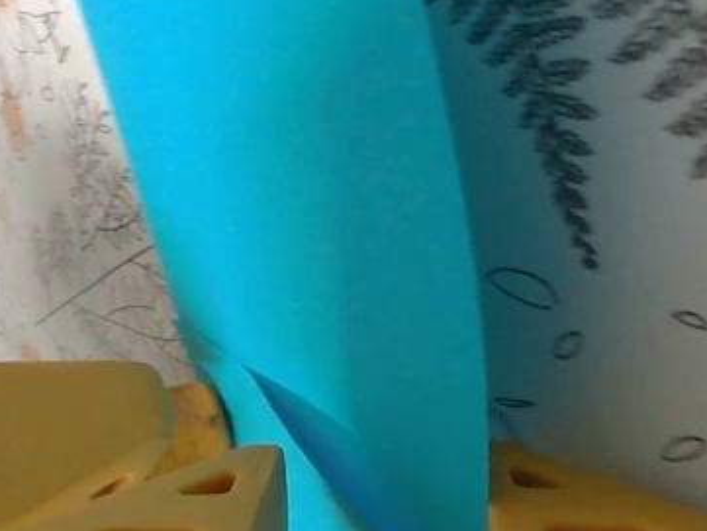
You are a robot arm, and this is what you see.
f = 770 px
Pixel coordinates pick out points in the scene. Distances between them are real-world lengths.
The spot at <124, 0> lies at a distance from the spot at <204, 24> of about 1 inch.
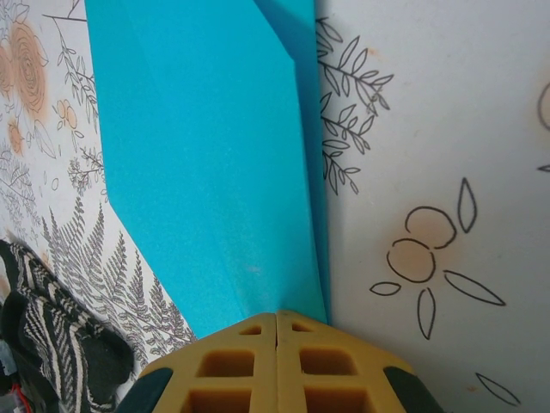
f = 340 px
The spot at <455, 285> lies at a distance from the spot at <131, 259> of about 5 inches.
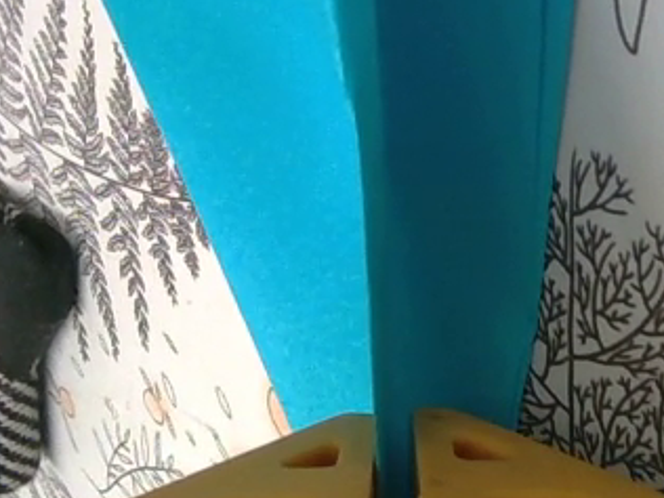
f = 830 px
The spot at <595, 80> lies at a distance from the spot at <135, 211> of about 4 inches.
